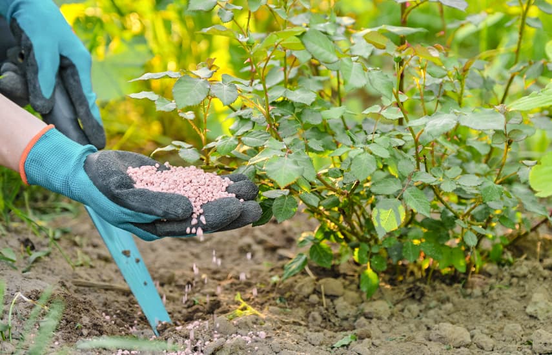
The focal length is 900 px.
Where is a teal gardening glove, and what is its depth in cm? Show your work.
Pixel: (122, 193)
Opposite edges: (21, 158), (255, 220)
Size in pixels = sqrt((255 - 21)^2 + (220 - 158)^2) = 242 px
Actual size: about 22.7 cm
Depth = focal length * actual size / size in pixels = 900 * 22.7 / 242 = 84.4 cm
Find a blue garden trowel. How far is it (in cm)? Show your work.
Pixel: (110, 232)
Opposite edges: (56, 79), (157, 334)
Size in pixels = sqrt((157 - 56)^2 + (334 - 79)^2) = 274 px
Actual size: about 29.3 cm
Depth = focal length * actual size / size in pixels = 900 * 29.3 / 274 = 96.2 cm
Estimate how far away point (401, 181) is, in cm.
87.7
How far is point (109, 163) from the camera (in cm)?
85.2
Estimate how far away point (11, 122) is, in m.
0.889
